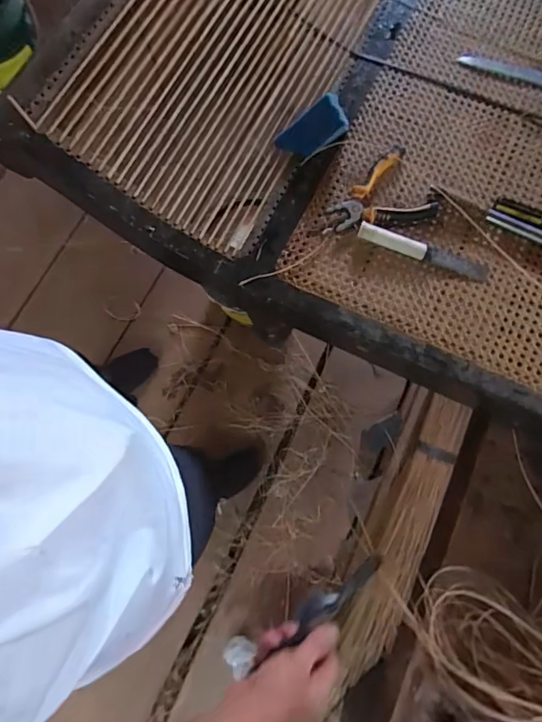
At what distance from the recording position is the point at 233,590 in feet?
4.108

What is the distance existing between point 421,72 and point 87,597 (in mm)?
787

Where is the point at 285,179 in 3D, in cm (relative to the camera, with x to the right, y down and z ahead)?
(2.2, -26.7, 64.2)

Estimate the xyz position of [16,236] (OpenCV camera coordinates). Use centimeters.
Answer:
(-76.4, -38.9, 141.0)

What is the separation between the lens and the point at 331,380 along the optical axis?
133.1cm

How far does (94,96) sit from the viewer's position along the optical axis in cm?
55.7

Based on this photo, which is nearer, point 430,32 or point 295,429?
point 430,32

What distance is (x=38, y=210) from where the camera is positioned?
1.404 m

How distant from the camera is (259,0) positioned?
62.8 cm

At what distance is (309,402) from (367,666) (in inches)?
25.54

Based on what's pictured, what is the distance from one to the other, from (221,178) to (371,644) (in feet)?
3.631

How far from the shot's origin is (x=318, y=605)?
1.861 feet

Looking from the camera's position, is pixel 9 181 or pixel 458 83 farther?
pixel 9 181

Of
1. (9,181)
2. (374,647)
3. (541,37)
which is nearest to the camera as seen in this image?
(541,37)

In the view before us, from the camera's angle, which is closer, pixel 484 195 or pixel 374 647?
pixel 484 195

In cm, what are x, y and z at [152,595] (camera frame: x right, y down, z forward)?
(-10.6, 21.1, 45.0)

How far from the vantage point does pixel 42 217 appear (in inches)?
55.31

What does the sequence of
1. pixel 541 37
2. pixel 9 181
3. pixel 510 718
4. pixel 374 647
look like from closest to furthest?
1. pixel 510 718
2. pixel 541 37
3. pixel 374 647
4. pixel 9 181

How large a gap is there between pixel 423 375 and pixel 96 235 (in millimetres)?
1148

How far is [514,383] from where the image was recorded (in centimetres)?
57.1

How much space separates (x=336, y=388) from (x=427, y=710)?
0.822 meters

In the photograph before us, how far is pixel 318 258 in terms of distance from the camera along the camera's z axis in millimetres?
623

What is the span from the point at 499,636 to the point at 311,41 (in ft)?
2.911
